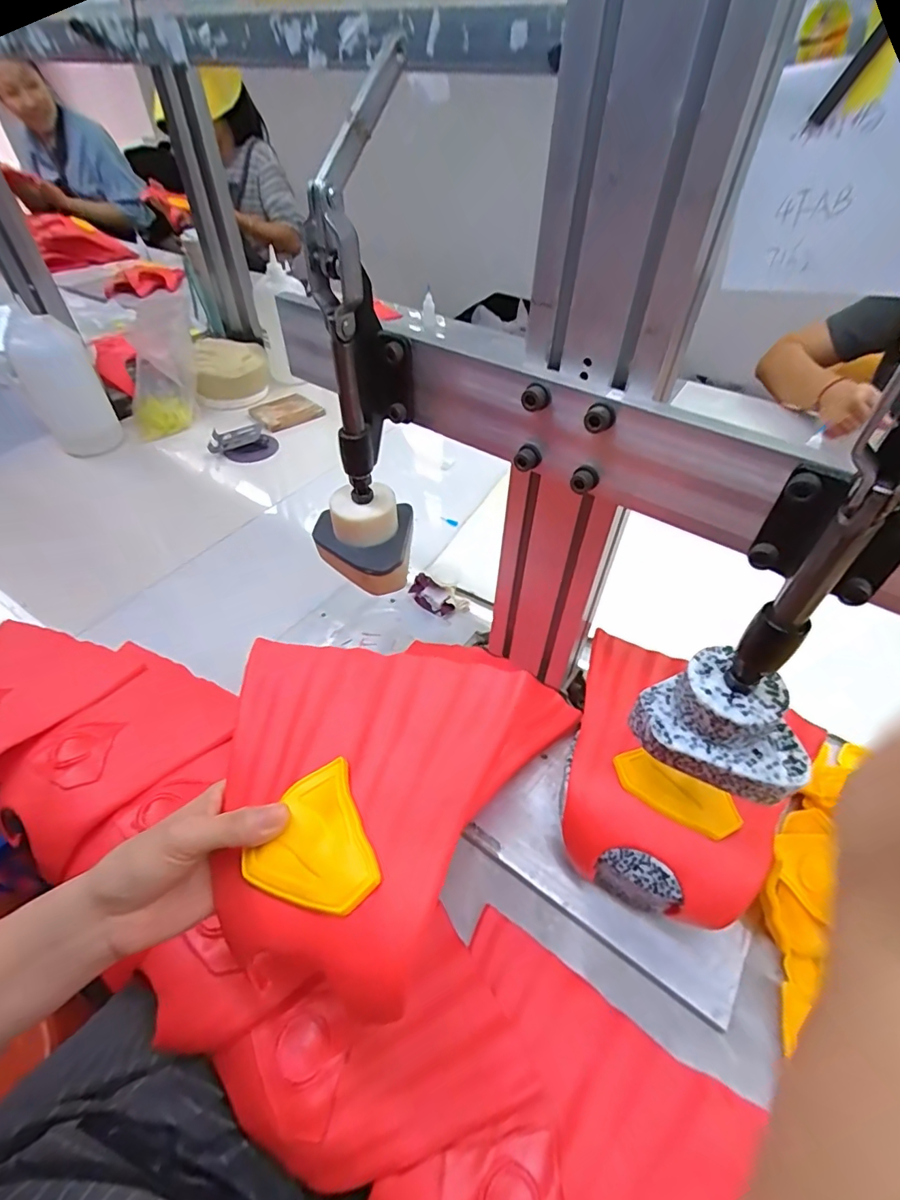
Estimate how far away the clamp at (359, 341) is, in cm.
33.4
